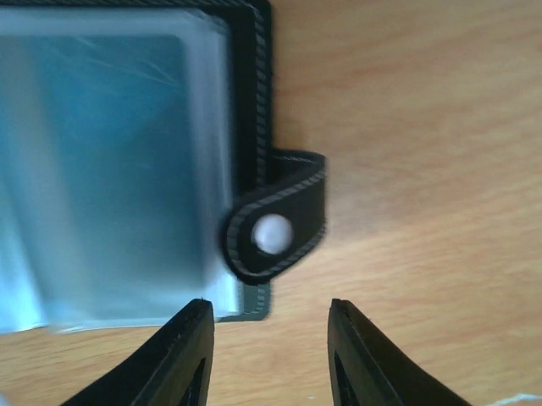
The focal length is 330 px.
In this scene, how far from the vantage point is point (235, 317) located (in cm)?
11.7

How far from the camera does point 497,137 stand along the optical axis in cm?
10.4

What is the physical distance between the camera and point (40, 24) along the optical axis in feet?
0.256

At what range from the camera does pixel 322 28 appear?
90 millimetres

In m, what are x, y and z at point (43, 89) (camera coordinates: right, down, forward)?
(-0.057, -0.028, 0.083)

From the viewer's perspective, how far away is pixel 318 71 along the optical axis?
0.307 ft

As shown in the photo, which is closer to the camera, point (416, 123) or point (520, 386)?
point (416, 123)

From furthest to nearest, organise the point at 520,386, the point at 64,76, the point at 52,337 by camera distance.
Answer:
the point at 520,386 → the point at 52,337 → the point at 64,76

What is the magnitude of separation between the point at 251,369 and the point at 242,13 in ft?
0.420

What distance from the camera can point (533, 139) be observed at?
0.105m

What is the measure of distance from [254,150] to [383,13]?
2.00 inches

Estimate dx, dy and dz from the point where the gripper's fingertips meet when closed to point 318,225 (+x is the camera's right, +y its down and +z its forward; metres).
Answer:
(0.013, -0.027, -0.007)

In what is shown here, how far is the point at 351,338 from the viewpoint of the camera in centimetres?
7.5

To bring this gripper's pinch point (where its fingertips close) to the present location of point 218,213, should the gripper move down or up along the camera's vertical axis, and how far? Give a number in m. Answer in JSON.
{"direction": "up", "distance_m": 0.030}

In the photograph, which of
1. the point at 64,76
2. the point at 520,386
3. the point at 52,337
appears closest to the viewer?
the point at 64,76

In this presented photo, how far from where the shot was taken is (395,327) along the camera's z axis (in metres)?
0.132

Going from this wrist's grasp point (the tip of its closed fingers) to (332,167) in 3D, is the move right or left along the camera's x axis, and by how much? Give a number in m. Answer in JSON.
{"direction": "right", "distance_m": 0.020}

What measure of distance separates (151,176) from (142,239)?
2.1 centimetres

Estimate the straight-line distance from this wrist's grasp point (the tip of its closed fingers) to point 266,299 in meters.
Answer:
0.022

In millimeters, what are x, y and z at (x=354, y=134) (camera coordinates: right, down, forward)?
(26, -20, 101)

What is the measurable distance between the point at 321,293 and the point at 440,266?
45 millimetres

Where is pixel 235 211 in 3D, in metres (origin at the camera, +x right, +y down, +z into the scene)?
(-0.007, 0.002, 0.070)

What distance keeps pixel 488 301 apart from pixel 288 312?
0.079 metres

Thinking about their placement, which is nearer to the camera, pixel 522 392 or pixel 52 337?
pixel 52 337

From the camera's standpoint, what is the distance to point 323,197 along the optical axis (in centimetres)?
9.1

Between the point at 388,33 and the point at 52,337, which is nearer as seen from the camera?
the point at 388,33

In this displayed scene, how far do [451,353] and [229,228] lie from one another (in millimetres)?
125
